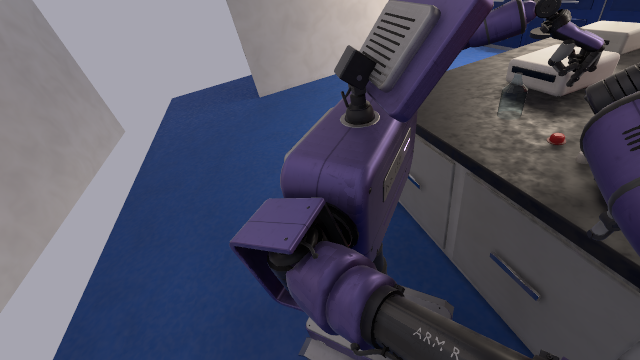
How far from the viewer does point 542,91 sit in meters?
1.56

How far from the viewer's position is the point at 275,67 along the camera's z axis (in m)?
5.18

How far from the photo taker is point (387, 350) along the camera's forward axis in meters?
0.35

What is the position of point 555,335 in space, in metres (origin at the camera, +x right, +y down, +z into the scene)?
(1.008, 0.665, 1.164)

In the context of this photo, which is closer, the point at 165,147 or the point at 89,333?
the point at 89,333

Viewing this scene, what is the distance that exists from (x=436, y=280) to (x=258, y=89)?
4706mm

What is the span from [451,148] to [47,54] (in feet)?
18.36

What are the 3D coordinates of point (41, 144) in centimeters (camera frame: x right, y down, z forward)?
(-340.1, -43.3, 332.3)

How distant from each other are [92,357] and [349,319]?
2367 millimetres

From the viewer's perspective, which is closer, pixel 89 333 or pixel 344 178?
pixel 344 178

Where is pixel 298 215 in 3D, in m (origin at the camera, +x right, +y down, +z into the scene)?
(-0.039, 0.065, 0.498)

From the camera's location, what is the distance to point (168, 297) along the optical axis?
82.15 inches

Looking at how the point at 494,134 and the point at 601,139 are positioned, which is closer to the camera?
the point at 601,139

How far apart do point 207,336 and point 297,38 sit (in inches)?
192.19

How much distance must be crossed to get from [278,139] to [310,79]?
227.7cm

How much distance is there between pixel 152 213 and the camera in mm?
3006

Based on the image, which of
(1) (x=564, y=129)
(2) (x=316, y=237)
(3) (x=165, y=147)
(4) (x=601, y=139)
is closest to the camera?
(4) (x=601, y=139)

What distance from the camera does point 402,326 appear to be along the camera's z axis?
1.095 feet

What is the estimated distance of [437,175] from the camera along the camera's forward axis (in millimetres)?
1620

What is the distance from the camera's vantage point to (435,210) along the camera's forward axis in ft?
5.87

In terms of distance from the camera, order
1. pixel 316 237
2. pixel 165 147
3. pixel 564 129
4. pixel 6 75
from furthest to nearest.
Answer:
pixel 165 147 → pixel 6 75 → pixel 564 129 → pixel 316 237

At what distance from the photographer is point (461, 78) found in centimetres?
196.0

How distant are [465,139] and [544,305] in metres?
0.80
